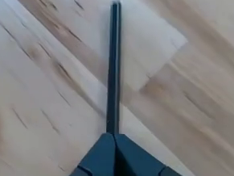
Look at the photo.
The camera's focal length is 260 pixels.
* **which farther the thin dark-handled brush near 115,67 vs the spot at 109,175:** The thin dark-handled brush near 115,67.
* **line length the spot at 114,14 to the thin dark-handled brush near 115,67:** 2.8 cm.
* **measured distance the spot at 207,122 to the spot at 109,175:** 6.8 cm.
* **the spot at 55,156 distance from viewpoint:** 13.2 cm.
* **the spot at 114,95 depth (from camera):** 13.2 cm.
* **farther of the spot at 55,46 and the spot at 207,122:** The spot at 55,46.
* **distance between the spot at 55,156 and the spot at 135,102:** 5.0 cm.
